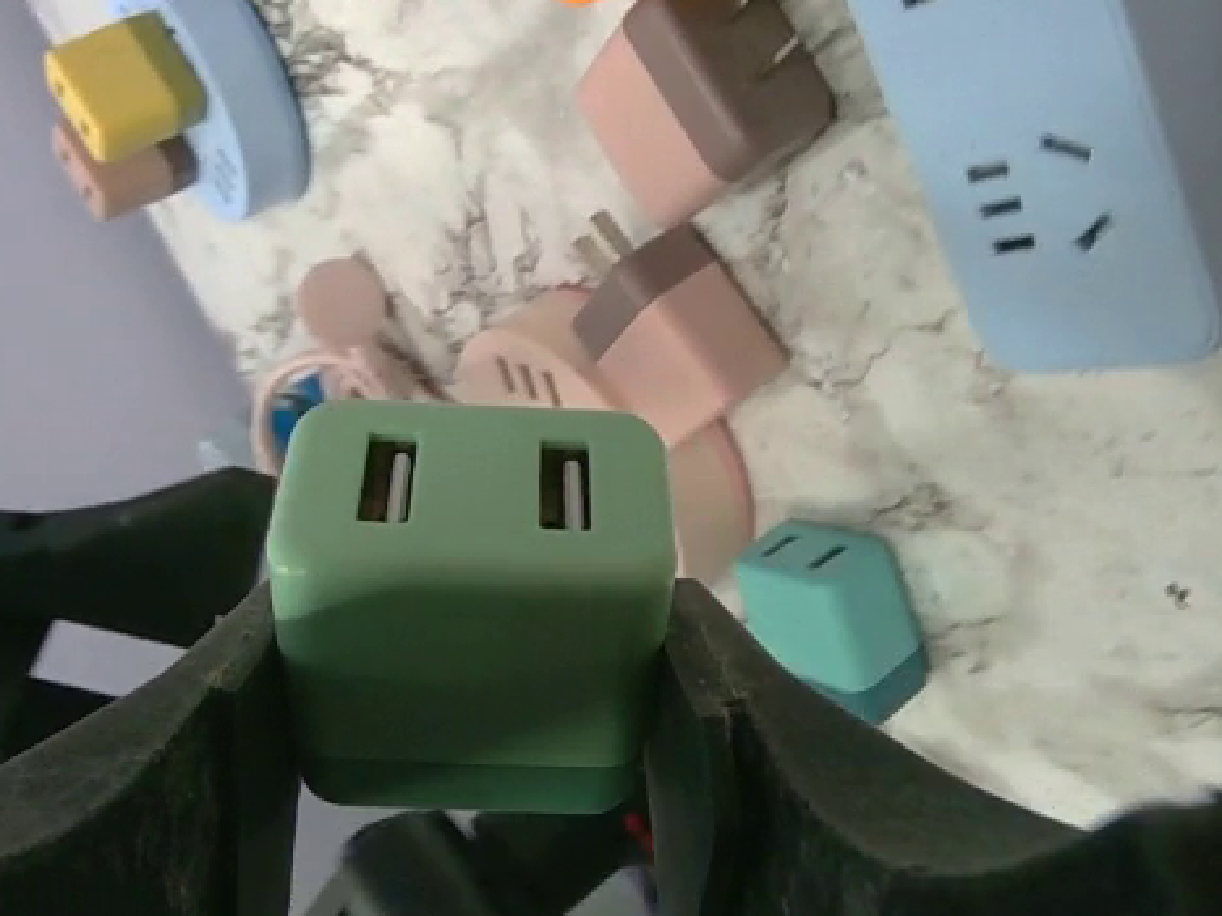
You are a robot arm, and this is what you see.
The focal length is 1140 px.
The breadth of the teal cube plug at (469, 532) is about 38 millimeters.
